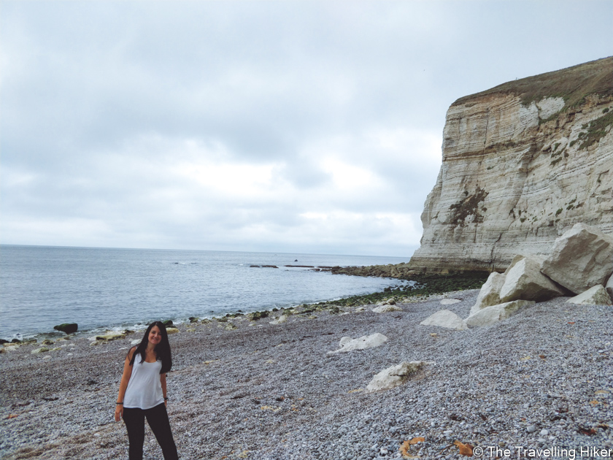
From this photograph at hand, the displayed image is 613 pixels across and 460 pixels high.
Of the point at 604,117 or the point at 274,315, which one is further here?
the point at 604,117

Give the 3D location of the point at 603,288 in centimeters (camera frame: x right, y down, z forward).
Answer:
(873, 172, 980)

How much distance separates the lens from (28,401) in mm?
8812

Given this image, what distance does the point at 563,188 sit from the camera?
102 feet

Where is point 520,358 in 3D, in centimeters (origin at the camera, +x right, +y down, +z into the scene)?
(394, 235, 613)

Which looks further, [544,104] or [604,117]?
[544,104]

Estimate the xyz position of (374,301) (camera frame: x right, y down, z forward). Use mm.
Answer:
(5646, 5888, 27609)

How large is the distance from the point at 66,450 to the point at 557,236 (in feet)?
121

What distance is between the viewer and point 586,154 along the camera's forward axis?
94.8 ft

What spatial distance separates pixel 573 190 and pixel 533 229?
17.6 feet

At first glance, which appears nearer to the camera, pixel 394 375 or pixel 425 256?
pixel 394 375

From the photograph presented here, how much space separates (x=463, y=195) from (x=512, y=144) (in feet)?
25.7

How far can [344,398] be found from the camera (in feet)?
22.1

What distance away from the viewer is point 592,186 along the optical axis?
27.6m

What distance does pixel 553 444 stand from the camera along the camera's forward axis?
11.6 feet

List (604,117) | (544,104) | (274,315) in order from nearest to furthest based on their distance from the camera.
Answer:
(274,315) → (604,117) → (544,104)

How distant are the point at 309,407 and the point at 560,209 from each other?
33.7m

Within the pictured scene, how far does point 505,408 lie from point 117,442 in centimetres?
626

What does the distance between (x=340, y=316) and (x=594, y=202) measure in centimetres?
2314

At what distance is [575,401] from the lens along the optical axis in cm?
422

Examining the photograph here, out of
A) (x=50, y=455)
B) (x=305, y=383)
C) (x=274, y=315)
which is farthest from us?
(x=274, y=315)

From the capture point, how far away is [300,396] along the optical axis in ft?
23.3

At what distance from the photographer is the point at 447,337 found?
33.6 feet
